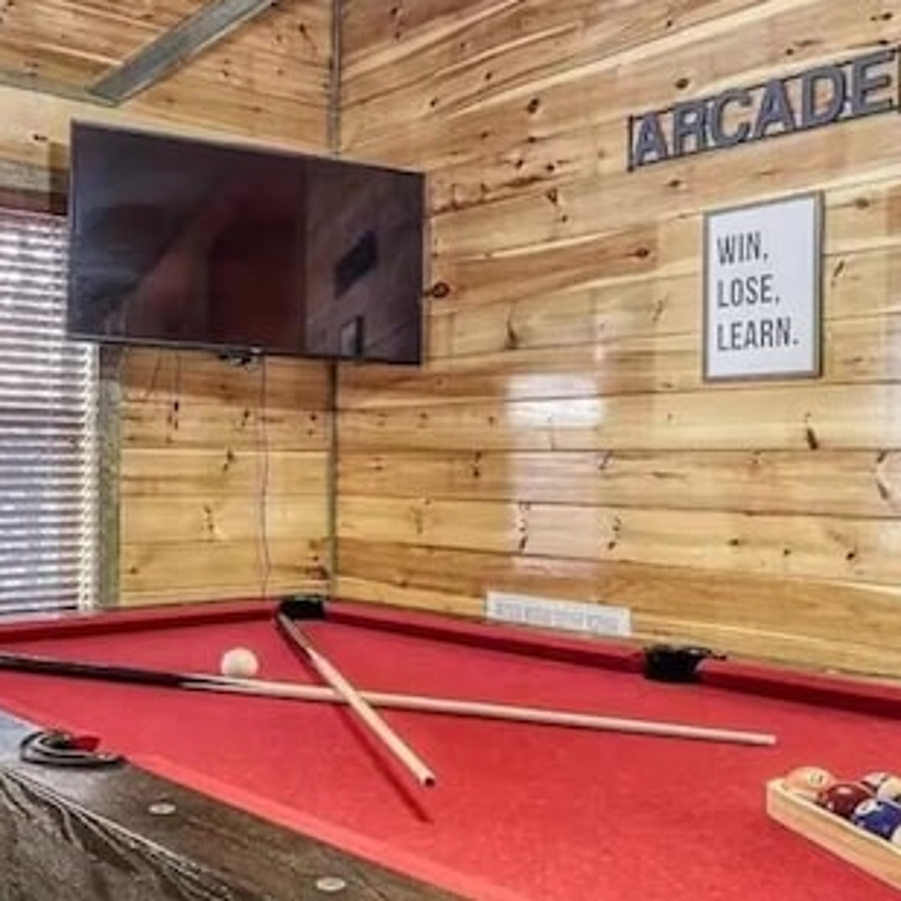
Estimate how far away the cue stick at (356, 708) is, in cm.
160.0
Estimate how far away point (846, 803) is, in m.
1.098
